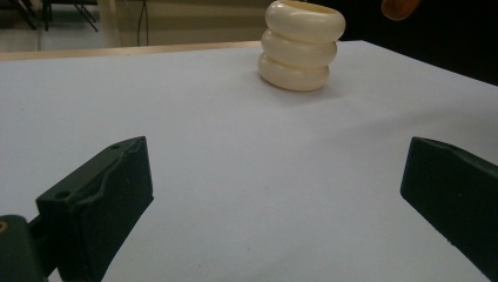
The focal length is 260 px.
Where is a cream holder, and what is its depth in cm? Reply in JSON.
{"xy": [307, 26], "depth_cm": 29.7}
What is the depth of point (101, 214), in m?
0.06
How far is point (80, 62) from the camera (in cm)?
33.3
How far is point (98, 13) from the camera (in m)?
3.08
